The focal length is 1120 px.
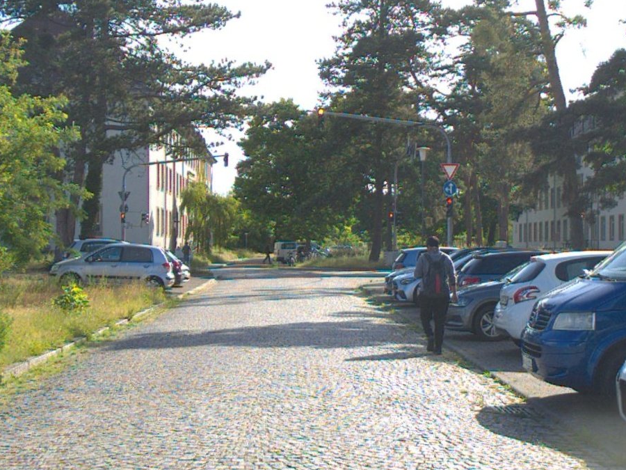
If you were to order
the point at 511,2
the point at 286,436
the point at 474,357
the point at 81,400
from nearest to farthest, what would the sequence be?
the point at 286,436, the point at 81,400, the point at 474,357, the point at 511,2

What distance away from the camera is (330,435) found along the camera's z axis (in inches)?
368

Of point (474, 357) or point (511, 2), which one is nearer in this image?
point (474, 357)

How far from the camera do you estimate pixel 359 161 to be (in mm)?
78536

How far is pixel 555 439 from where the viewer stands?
980cm

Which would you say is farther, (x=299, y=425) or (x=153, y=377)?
(x=153, y=377)

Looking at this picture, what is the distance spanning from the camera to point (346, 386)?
12.5 m

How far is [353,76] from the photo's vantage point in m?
75.6

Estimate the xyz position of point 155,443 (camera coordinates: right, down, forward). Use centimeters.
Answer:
(-123, 156, 879)

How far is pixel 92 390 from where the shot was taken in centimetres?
1245

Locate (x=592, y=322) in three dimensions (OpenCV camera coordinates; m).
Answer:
(2.75, 0.82, 11.05)

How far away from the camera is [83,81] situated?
165 feet

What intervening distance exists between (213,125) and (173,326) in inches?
1188

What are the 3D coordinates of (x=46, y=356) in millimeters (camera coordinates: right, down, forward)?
(-3722, 1618, 15679)

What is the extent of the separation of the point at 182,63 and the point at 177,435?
5083cm

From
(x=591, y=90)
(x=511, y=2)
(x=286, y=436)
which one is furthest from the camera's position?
(x=511, y=2)

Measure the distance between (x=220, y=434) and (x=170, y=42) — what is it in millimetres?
50729

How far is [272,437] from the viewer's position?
9.10 meters

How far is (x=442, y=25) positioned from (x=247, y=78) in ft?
77.7

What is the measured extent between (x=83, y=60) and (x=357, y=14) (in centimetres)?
3073

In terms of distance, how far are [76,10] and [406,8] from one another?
3096cm

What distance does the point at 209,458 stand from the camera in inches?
318

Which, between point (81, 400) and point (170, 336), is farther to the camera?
point (170, 336)
